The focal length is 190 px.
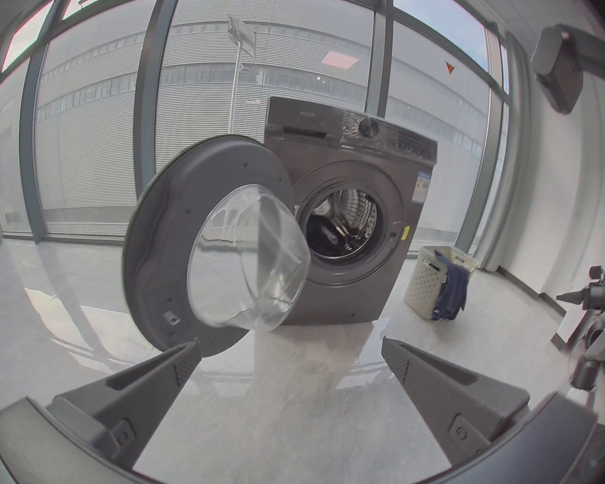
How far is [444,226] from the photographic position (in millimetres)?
1769

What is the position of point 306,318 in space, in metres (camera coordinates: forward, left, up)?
(0.781, -0.018, -0.324)

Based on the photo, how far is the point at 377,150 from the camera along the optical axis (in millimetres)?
534

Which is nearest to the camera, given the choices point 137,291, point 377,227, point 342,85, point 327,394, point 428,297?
point 137,291

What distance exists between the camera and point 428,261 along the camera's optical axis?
0.91 m

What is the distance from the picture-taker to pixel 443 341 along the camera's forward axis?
78.5 cm

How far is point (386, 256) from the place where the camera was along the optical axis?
28.24 inches

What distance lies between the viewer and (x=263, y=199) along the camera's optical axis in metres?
0.36

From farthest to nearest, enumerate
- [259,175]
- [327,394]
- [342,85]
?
[342,85] → [327,394] → [259,175]

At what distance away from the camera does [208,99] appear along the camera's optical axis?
959mm

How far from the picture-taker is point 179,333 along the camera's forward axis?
9.45 inches

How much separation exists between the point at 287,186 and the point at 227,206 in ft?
0.66

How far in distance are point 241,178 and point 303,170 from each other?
283 mm

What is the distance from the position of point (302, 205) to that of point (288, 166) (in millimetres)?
125

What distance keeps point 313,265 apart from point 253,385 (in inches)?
18.15

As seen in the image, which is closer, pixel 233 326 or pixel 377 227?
pixel 233 326

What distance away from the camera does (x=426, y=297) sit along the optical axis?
91.8 centimetres

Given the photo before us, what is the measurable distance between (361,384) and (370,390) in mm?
36

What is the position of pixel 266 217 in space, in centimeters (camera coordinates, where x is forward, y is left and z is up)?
(37.6, 7.1, 5.0)

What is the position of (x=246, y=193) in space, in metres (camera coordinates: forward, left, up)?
(0.314, 0.096, 0.083)

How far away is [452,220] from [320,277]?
1.90 m

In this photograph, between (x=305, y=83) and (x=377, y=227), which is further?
(x=305, y=83)

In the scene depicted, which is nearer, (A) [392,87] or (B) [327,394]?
(B) [327,394]
